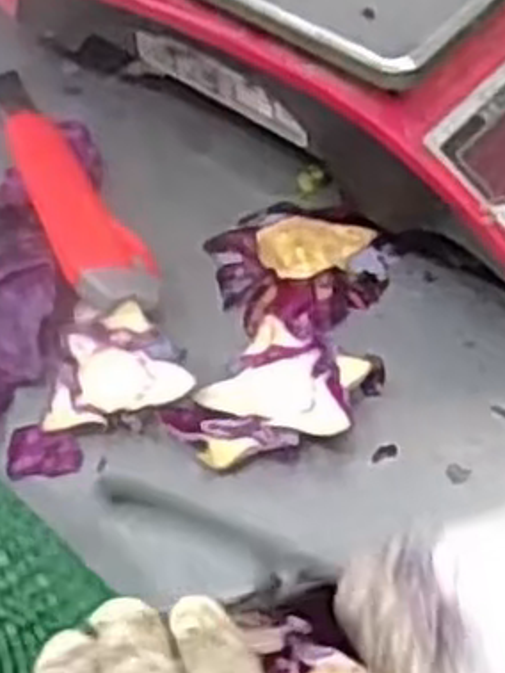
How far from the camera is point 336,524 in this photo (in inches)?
18.50

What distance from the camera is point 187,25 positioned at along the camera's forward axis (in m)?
0.539

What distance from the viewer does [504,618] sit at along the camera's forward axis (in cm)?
28.0

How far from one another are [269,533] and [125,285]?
0.125 meters

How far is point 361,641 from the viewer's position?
31.3 cm

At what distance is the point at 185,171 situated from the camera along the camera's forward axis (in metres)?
0.594

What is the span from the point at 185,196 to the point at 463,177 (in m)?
0.145

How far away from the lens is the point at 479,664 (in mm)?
273

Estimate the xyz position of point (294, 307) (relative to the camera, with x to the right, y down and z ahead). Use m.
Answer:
(0.018, -0.012, 0.533)

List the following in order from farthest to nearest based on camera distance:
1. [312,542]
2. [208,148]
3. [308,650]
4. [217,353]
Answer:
1. [208,148]
2. [217,353]
3. [312,542]
4. [308,650]

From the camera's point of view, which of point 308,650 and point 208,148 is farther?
point 208,148

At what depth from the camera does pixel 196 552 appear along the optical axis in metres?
0.462

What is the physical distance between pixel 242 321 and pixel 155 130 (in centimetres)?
12.7

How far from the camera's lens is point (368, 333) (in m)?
0.529

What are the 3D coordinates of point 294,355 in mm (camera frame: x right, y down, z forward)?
(17, 8, 511)

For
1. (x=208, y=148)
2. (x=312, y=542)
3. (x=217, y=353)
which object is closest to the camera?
(x=312, y=542)

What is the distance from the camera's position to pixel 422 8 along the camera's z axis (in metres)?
0.494

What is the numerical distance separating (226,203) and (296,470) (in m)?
0.149

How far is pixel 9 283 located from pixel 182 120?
0.130m

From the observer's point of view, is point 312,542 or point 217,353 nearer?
point 312,542

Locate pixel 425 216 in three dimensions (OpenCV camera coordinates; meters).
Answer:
(0.074, -0.051, 0.529)

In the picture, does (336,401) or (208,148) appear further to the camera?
(208,148)

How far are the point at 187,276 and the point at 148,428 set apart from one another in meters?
0.089
